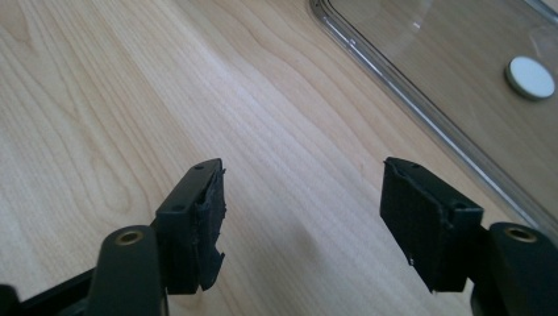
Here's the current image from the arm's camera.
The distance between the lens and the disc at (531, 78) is 20.8 centimeters.
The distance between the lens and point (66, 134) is 13.2 centimeters.
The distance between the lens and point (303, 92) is 16.9 centimeters.
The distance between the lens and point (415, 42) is 20.6 centimeters.
